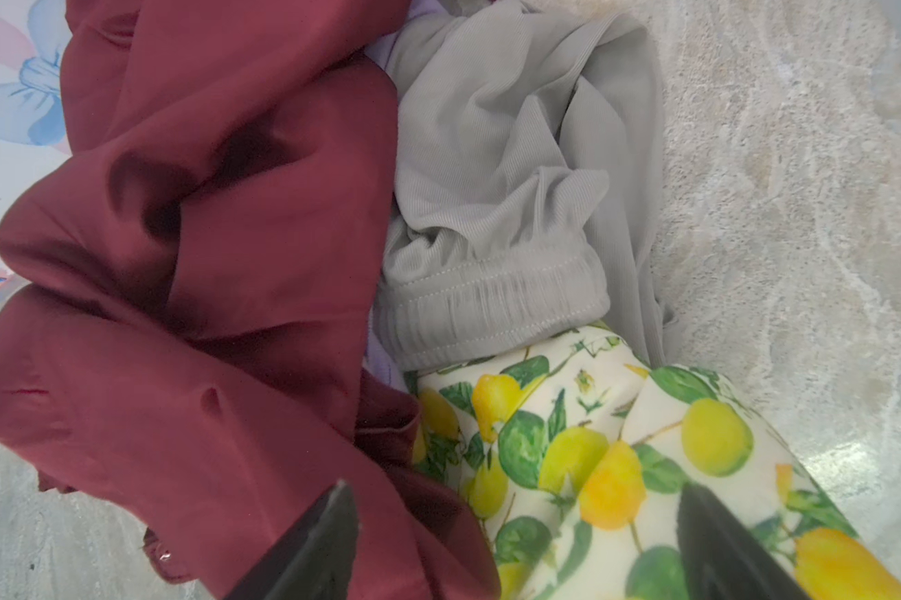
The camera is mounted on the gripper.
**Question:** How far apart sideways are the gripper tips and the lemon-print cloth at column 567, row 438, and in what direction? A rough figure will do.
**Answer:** 2 cm right to line up with the lemon-print cloth at column 567, row 438.

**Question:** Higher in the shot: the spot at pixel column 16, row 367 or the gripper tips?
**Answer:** The spot at pixel column 16, row 367 is higher in the shot.

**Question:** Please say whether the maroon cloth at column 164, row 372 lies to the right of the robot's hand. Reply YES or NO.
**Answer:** NO

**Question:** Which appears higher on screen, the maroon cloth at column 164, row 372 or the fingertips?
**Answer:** In the camera image, the maroon cloth at column 164, row 372 appears higher than the fingertips.

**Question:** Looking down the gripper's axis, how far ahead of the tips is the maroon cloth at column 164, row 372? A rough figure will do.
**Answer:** Approximately 4 cm.

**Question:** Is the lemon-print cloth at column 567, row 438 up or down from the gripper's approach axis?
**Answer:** To aim directly at the lemon-print cloth at column 567, row 438, the end effector must shift, in its own frame, down.

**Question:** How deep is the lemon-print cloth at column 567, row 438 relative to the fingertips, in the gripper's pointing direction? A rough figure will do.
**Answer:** 4 cm more.

